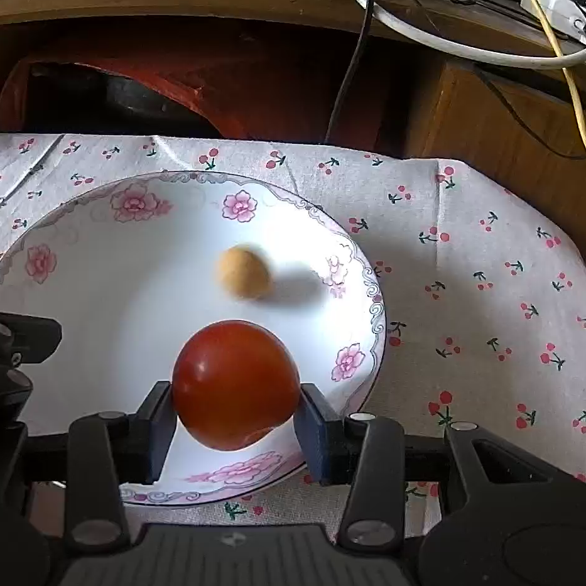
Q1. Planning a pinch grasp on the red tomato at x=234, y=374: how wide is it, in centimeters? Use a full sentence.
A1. The estimated width of the red tomato at x=234, y=374 is 3.6 centimeters.

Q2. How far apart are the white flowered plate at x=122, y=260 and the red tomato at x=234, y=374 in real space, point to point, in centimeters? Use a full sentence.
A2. Going straight from the white flowered plate at x=122, y=260 to the red tomato at x=234, y=374 covers 13.9 centimeters.

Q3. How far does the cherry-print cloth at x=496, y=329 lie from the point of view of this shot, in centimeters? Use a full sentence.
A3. The cherry-print cloth at x=496, y=329 is at a depth of 22.3 centimeters.

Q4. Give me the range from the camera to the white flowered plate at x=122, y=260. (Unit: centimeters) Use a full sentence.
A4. The estimated depth of the white flowered plate at x=122, y=260 from the camera is 24.5 centimeters.

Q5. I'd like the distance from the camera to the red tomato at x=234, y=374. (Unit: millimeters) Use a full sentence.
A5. The red tomato at x=234, y=374 has a depth from the camera of 125 millimeters.

